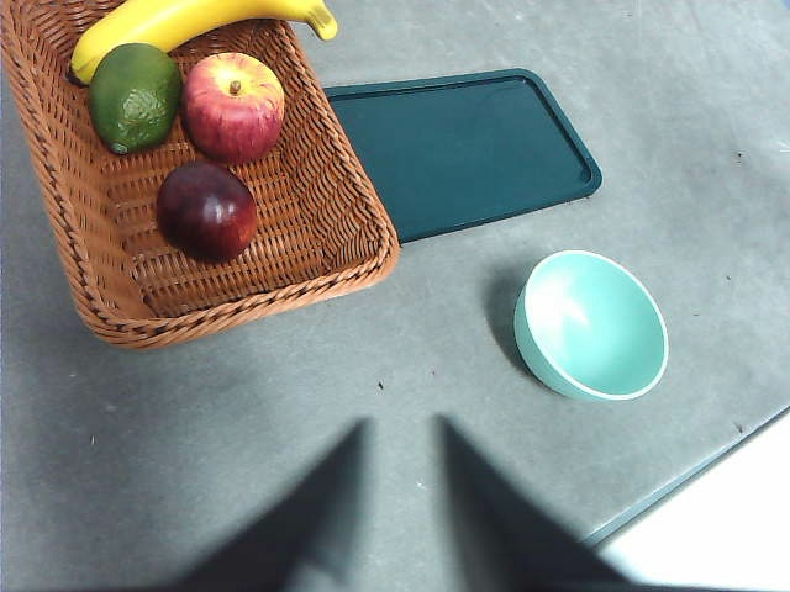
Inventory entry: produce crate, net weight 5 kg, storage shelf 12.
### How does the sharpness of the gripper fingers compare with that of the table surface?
The gripper fingers appear heavily blurred, whereas the table surface is considerably sharper.

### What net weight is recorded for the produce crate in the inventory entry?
The recorded net weight is 5 kg.

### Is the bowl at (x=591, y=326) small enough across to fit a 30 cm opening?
yes

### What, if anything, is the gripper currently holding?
The gripper is not holding anything.

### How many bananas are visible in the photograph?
One banana

